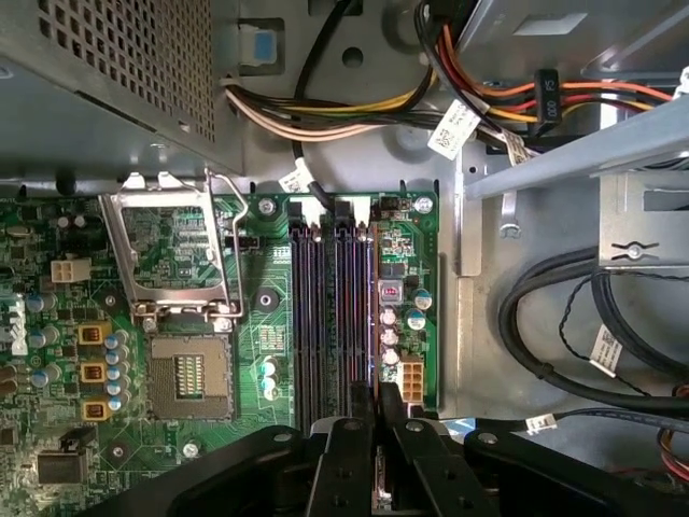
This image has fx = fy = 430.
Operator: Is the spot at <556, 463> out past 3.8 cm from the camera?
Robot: Yes
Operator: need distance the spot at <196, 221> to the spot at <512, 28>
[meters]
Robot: Straight line: 0.150 m.
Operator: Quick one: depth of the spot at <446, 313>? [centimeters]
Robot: The camera is 21.1 cm from the spot at <446, 313>.
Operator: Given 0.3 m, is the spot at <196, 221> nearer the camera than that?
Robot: Yes
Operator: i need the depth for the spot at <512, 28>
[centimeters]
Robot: I'd estimate 13.6 cm.
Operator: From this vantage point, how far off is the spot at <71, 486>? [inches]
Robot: I'd say 8.3 in.
